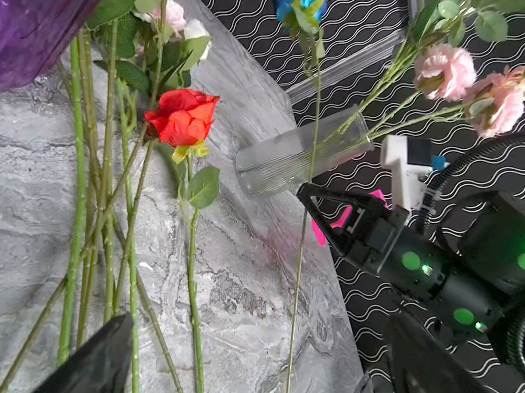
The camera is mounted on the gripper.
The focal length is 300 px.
Nudging the red rose at (180, 119) so it sits further from the image's vertical centre line means moving it which way, left or right?
Answer: left
Should the photographer's focus distance for the vase at (273, 165) be set farther or nearer compared with that for the red rose at (180, 119)?
Answer: farther
From the viewpoint of someone looking back toward the camera, is the vase at (273, 165) left of the red rose at (180, 119)?
Answer: yes
Which would a tape measure from the camera show a smaller reading for, the red rose at (180, 119) or the vase at (273, 165)?
Answer: the red rose
